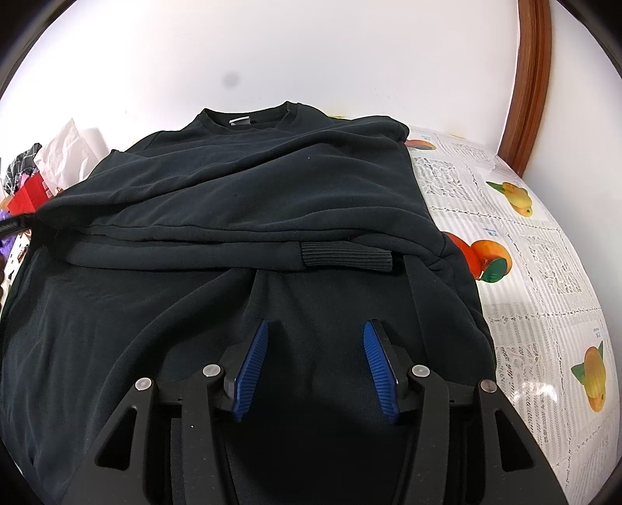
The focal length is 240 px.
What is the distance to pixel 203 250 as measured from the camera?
0.459ft

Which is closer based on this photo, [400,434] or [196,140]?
[400,434]

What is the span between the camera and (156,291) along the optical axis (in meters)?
0.13

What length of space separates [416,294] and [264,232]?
0.310 feet

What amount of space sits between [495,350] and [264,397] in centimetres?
13.7

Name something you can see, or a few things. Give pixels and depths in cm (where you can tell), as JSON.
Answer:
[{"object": "white lace-pattern cloth", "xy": [544, 272]}, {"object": "black sweatshirt", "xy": [272, 187], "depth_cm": 16.3}]

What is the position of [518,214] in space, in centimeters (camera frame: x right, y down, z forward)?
(24.0, -5.8, 20.4)

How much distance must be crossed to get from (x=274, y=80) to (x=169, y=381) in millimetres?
460

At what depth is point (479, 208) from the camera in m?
0.20

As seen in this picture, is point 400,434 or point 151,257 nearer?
point 400,434

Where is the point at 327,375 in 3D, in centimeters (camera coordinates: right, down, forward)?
(0.4, 5.2, 10.1)

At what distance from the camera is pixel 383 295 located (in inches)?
5.13

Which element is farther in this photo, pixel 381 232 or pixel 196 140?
pixel 196 140

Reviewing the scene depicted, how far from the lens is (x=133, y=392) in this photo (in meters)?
0.05

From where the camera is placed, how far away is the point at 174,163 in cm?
21.4

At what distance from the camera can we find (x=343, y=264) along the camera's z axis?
0.455 ft

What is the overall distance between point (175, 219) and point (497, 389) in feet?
0.69

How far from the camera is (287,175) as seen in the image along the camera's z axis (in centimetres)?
16.8
